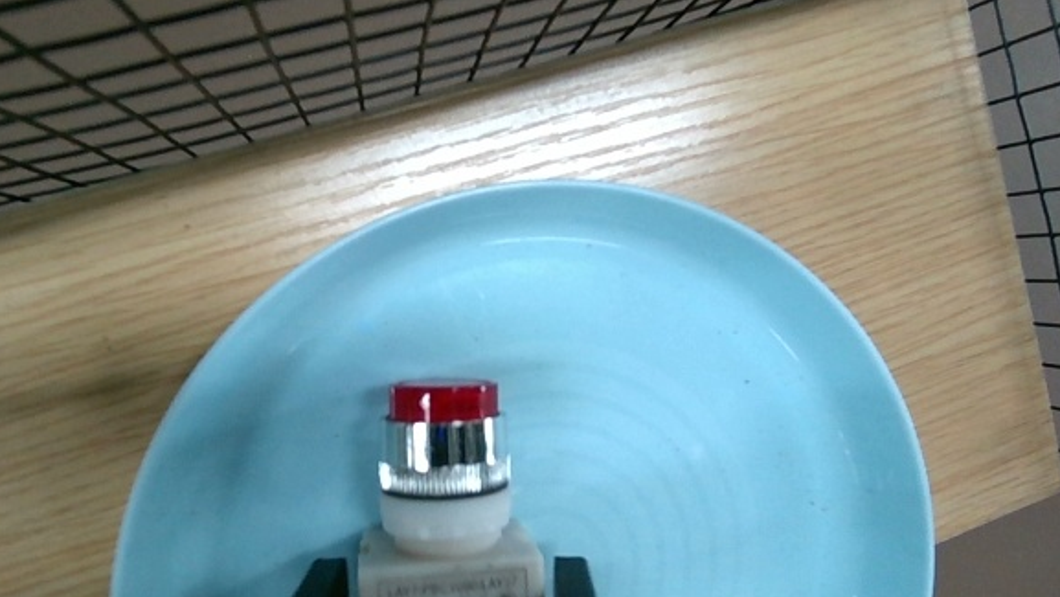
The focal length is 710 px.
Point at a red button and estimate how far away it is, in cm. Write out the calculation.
Position in the image: (414, 401)
Edges: (390, 401), (496, 401)
Size in pixels = 496 − 390 = 106 px
Actual size ≈ 2.2 cm
Distance = focal length × actual size / size in pixels = 710 × 2.2 / 106 = 14.7 cm
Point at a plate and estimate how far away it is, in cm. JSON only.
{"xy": [708, 421], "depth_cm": 17.8}
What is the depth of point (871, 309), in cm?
19.2
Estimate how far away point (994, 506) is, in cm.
20.3
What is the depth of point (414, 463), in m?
0.145
